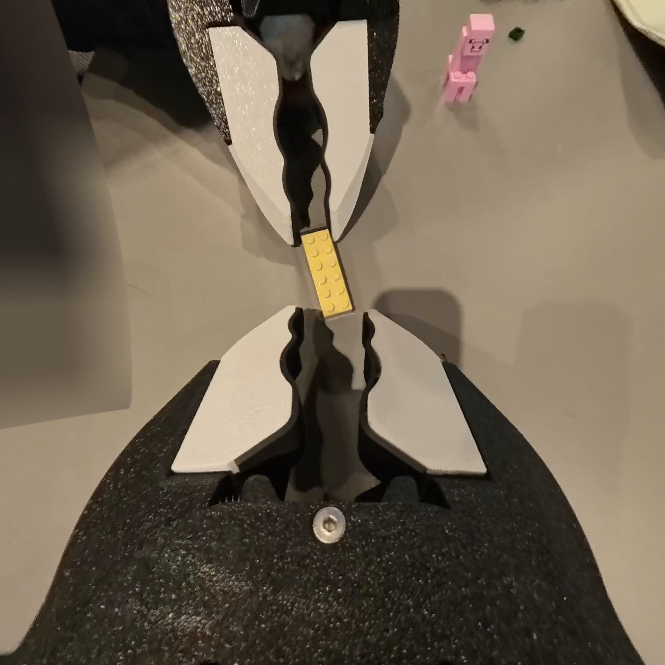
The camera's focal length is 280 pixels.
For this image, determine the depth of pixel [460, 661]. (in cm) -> 3.6
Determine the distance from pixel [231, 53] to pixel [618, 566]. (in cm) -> 28.3
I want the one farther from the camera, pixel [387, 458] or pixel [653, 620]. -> pixel [653, 620]
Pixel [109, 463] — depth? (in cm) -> 14.2
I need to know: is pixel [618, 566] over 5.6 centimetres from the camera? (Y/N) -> Y.
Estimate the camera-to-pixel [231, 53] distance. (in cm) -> 11.9
